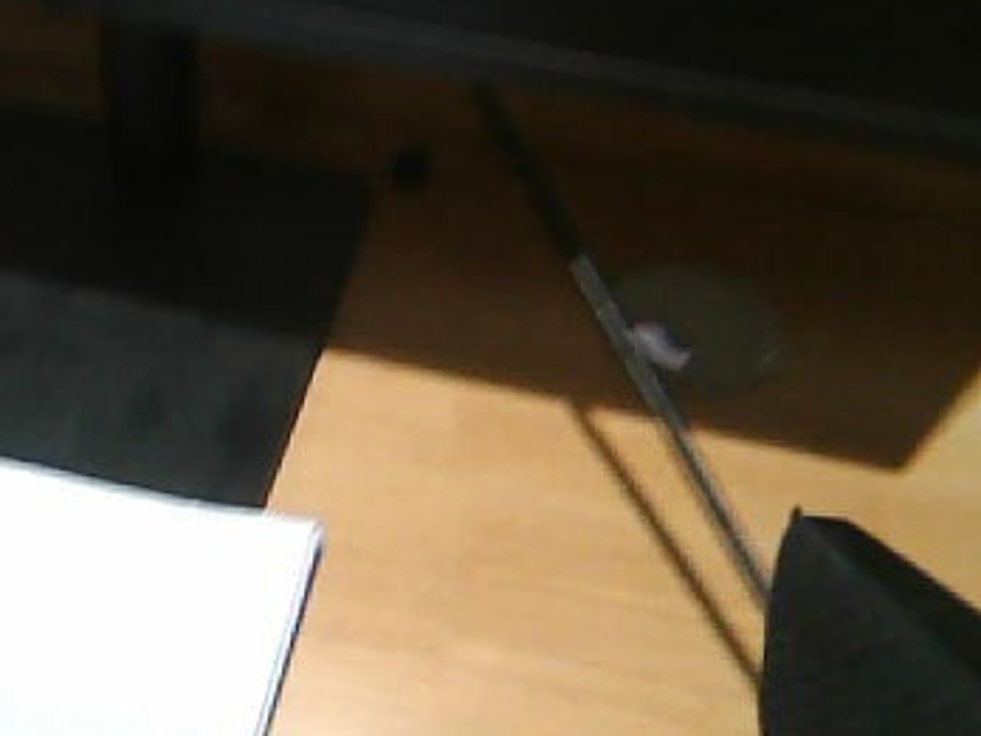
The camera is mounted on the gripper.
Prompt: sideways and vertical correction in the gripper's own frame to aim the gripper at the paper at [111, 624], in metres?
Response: 0.072m to the left, 0.178m down

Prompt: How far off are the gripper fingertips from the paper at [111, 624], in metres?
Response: 0.320m

